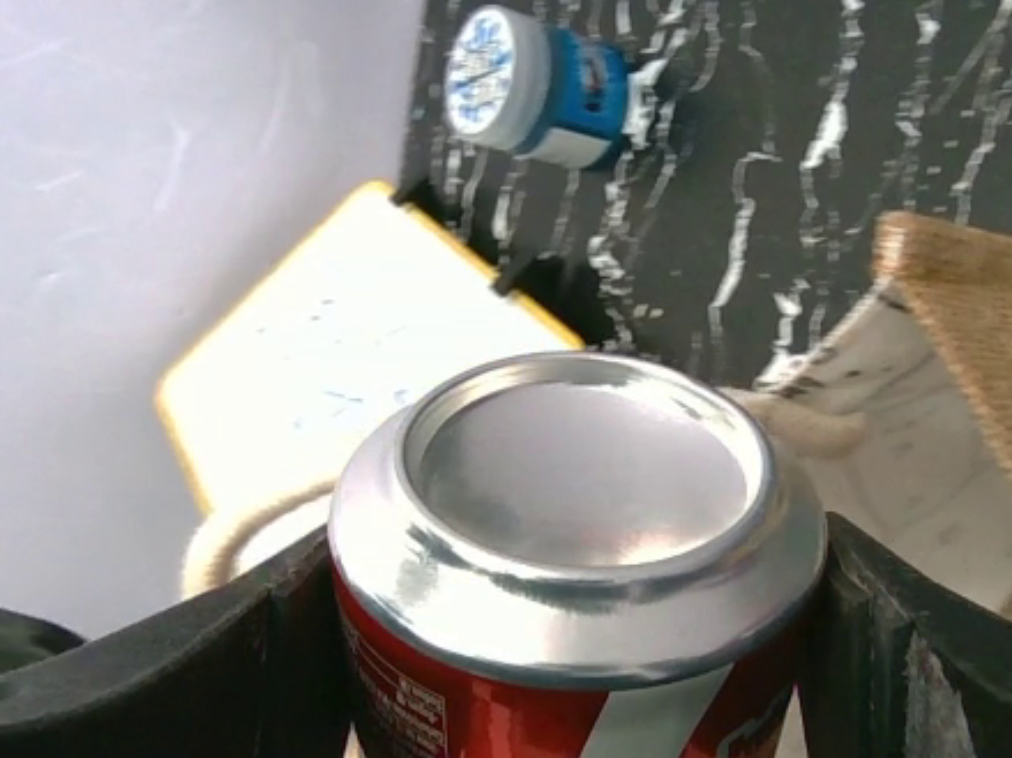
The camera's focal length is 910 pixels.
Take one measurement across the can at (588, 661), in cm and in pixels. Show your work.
True size ≈ 5.3 cm
Edge pixels: (353, 661), (794, 661)
Size in the image = 794 - 353 = 441 px
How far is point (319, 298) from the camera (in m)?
0.576
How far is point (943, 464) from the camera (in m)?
0.233
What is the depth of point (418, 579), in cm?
10.1
